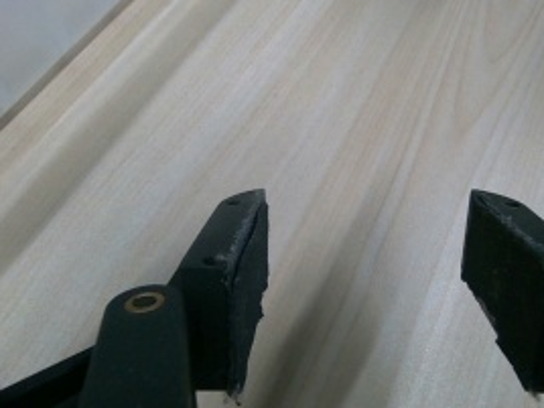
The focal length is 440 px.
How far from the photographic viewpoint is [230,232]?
82 millimetres

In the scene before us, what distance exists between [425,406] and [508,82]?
0.419 feet

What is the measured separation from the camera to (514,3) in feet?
0.602

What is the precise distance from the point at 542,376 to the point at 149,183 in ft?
0.381

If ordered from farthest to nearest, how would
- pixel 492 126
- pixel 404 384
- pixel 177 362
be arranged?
pixel 492 126, pixel 404 384, pixel 177 362

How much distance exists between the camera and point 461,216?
0.145 meters

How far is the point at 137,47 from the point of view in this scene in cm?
16.0

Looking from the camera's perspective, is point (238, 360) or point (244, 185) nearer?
point (238, 360)

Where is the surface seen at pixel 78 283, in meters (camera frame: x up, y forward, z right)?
(-0.022, 0.130, -0.053)

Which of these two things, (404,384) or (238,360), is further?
(404,384)

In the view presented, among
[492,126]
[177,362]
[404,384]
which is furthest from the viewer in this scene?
[492,126]

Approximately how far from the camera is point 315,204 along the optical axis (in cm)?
14.3

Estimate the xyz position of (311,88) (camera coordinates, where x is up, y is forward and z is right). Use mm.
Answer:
(42, 159, 15)

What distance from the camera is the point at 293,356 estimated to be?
0.126m

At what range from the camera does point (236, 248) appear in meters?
0.077

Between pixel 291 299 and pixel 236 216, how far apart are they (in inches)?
2.04

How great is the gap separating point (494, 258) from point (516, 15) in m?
0.156

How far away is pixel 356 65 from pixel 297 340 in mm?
102

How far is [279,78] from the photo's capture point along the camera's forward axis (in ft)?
0.524

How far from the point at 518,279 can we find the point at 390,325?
6.6 cm

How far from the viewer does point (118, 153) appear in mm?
145

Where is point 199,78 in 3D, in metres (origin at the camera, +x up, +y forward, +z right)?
(0.044, 0.157, -0.025)

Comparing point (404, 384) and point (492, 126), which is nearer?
point (404, 384)
